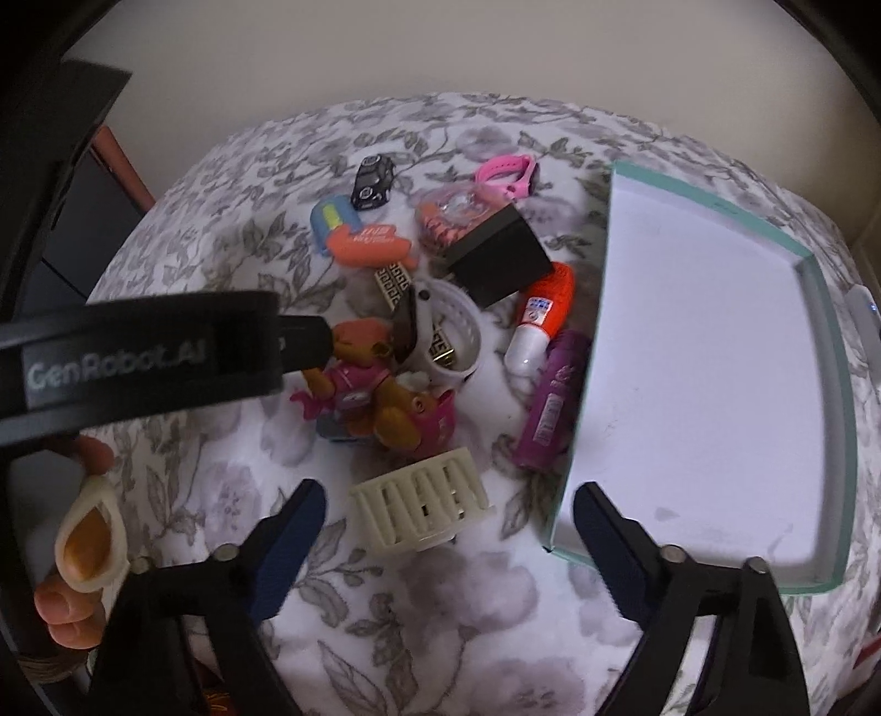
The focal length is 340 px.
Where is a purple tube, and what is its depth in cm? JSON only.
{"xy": [551, 402], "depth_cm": 16.7}
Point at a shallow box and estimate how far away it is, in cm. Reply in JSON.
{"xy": [716, 358], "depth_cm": 16.7}
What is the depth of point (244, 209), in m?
0.319
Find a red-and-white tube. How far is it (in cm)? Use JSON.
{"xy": [543, 320], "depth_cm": 17.7}
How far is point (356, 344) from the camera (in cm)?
18.4
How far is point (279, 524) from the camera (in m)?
0.078
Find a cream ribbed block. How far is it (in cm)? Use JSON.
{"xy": [422, 510], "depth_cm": 12.5}
